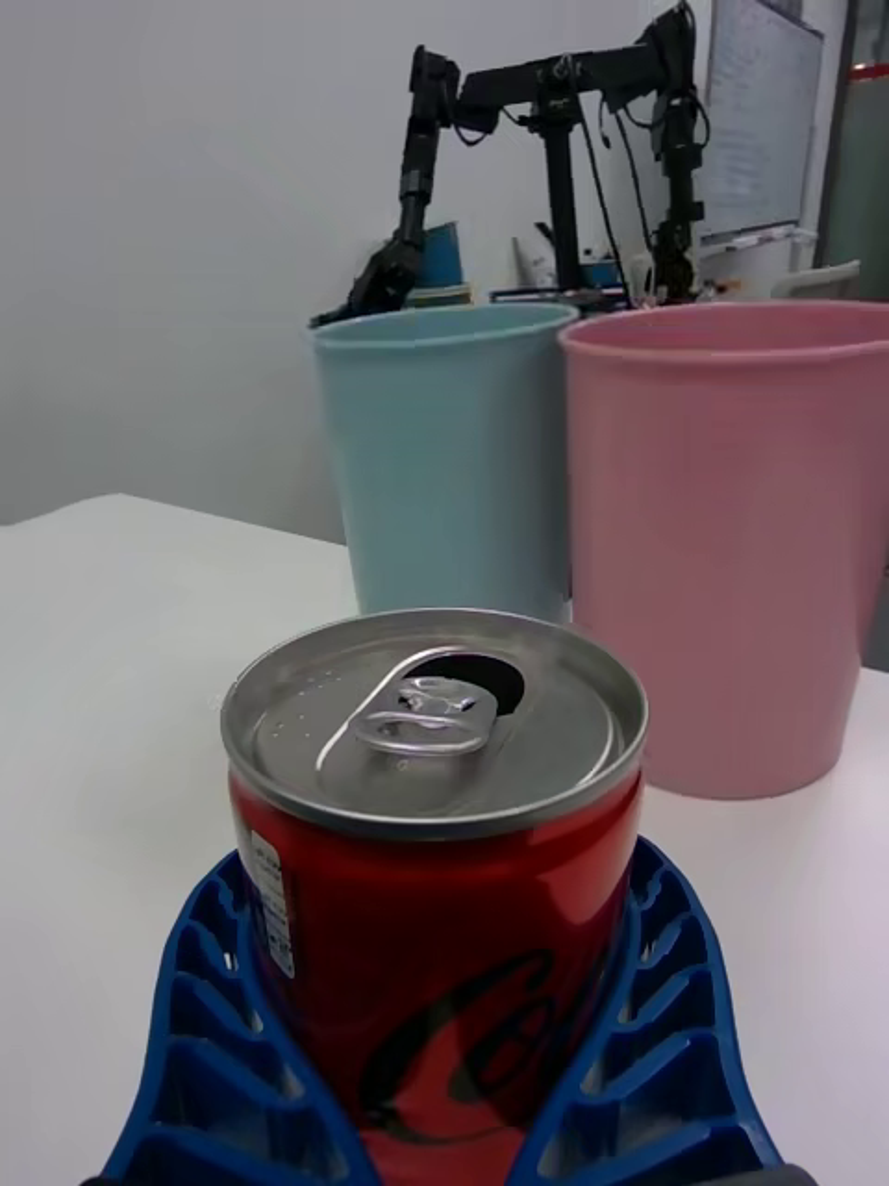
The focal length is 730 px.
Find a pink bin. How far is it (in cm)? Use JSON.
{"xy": [732, 512], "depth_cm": 29.8}
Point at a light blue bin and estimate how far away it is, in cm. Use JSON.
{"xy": [445, 454], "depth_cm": 39.8}
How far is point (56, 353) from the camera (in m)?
1.358
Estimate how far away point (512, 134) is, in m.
2.335
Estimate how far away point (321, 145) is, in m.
1.757
